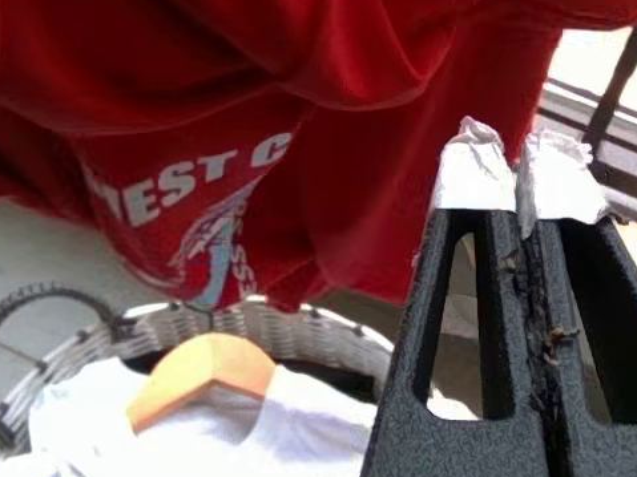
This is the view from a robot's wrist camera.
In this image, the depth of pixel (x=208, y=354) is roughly 72.9cm.
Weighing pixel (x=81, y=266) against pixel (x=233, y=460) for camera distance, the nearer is pixel (x=233, y=460).
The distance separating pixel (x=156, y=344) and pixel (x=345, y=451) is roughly 20.2cm.
